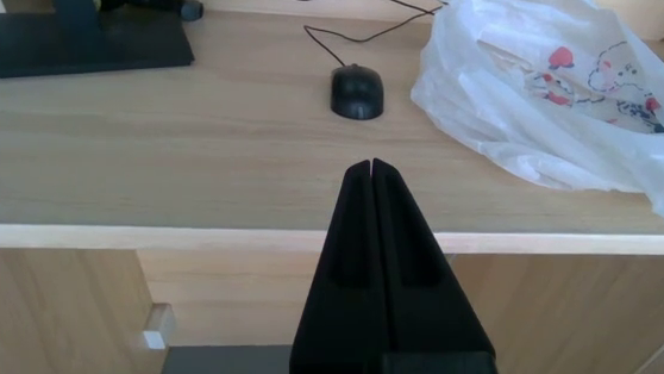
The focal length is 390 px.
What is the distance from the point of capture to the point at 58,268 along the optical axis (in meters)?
0.653

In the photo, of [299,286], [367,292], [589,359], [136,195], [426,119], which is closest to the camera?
[367,292]

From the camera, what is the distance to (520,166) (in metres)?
0.292

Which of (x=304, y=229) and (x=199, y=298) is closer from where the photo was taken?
(x=304, y=229)

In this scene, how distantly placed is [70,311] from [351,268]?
80.0cm

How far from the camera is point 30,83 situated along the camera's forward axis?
15.14 inches

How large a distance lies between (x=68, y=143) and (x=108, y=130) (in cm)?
3.1

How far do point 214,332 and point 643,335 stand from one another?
106.3 cm

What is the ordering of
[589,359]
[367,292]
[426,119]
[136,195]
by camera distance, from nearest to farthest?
1. [367,292]
2. [136,195]
3. [426,119]
4. [589,359]

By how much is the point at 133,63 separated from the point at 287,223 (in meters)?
0.313

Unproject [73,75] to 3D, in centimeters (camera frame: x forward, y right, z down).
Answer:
(40.9, -27.3, -11.8)

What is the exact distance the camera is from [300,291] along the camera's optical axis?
1.063 m

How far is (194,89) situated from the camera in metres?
0.396

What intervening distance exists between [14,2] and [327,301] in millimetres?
689

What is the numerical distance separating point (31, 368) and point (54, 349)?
5.3cm

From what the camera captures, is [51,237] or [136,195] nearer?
[51,237]

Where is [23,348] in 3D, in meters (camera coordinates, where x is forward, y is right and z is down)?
(0.583, -0.464, 0.243)

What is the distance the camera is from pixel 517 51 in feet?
1.603

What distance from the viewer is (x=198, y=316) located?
1.112 metres

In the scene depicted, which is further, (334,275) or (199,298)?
(199,298)

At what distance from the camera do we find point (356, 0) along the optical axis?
624 millimetres

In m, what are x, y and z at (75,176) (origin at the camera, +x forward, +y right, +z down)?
(0.262, -0.173, -0.007)

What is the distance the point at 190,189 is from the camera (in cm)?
26.0
